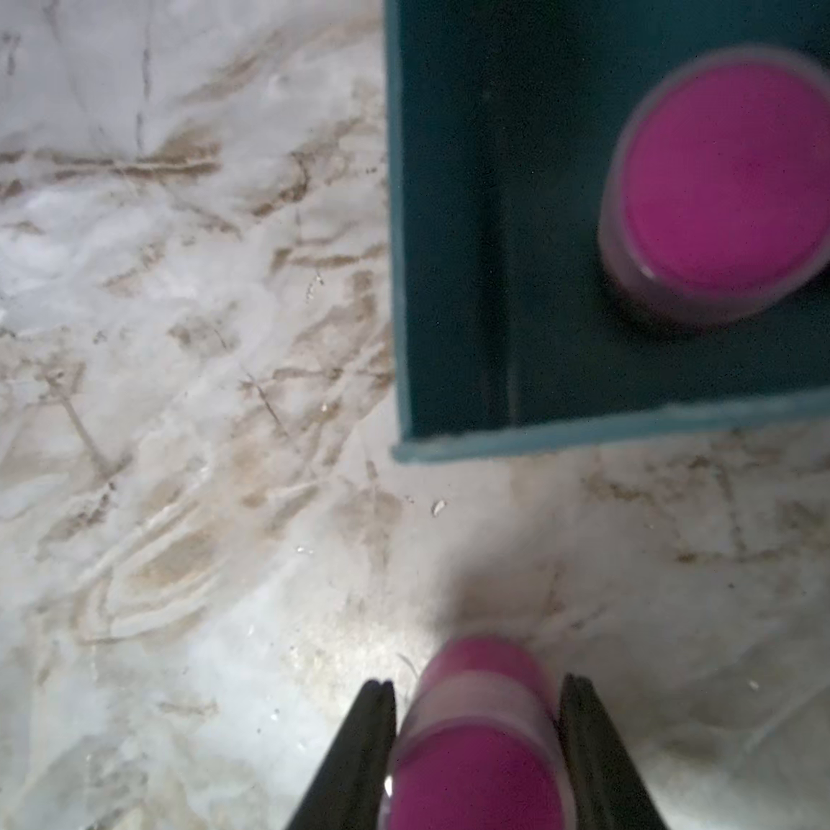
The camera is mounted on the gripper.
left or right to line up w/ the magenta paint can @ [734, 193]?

right

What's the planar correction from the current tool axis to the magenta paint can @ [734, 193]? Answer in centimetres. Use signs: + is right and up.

[3.5, 8.5]

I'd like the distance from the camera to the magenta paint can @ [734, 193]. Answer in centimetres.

6.7

